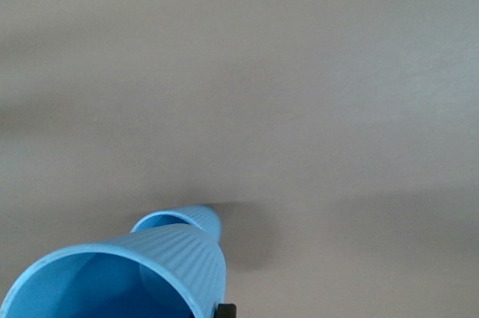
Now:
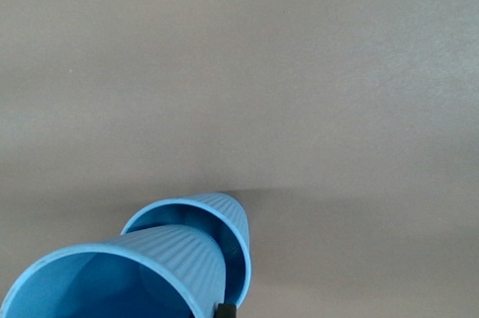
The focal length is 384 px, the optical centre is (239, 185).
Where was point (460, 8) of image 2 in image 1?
[366, 76]
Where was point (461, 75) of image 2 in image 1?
[368, 121]
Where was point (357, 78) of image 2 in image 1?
[297, 123]
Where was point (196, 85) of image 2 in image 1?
[186, 127]
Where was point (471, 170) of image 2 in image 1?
[378, 187]
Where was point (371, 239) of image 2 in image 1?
[310, 236]
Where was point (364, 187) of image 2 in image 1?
[304, 199]
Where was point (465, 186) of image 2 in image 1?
[374, 198]
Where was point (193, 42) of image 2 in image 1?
[183, 98]
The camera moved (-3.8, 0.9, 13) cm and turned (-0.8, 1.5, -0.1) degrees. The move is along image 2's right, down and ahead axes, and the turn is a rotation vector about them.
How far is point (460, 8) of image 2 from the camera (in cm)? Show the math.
Match in image 1: (366, 76)
Lens distortion: small
Without the rotation = (366, 76) rotated by (0.8, -1.5, 0.1) degrees = (356, 71)
Parallax in x = 356 - 460 = -104 px
Pixels from centre = 356 - 239 = 117 px
Depth = (focal length * move right - pixels from centre * move ahead) / parallax = (384 * (-3.8) - 117 * 13) / (-104) = (-1459.2 - 1521) / (-104) = -2980.2 / (-104) = 28.7 cm
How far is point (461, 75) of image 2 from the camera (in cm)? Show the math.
Match in image 1: (368, 121)
Lens distortion: small
Without the rotation = (368, 121) rotated by (0.8, -1.5, 0.1) degrees = (357, 116)
Parallax in x = 357 - 461 = -104 px
Pixels from centre = 357 - 239 = 118 px
Depth = (focal length * move right - pixels from centre * move ahead) / parallax = (384 * (-3.8) - 118 * 13) / (-104) = (-1459.2 - 1534) / (-104) = -2993.2 / (-104) = 28.8 cm
